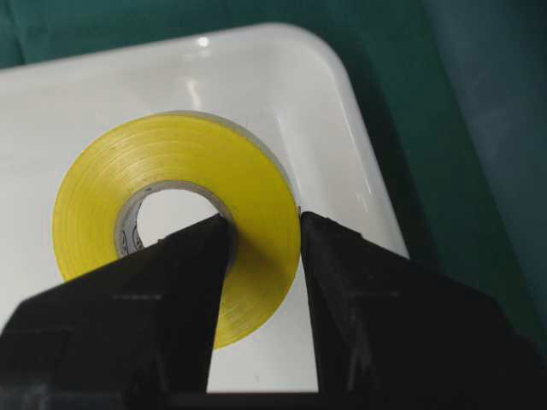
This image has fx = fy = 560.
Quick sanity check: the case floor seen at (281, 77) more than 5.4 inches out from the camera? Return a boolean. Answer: True
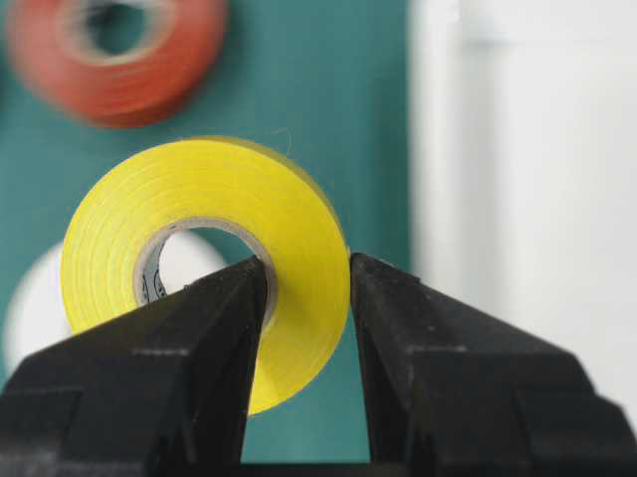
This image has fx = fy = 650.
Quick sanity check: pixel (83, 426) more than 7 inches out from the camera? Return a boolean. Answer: False
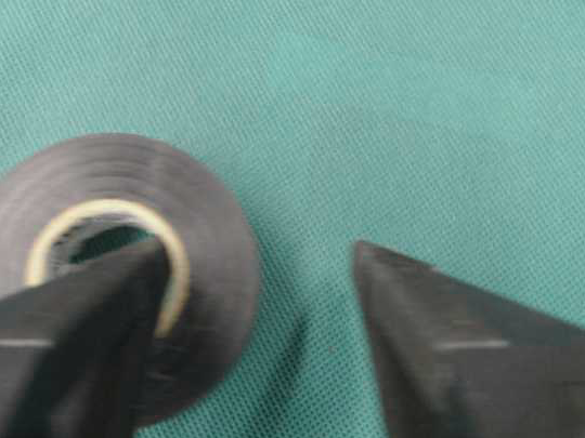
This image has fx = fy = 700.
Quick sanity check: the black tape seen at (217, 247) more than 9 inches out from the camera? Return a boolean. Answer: False
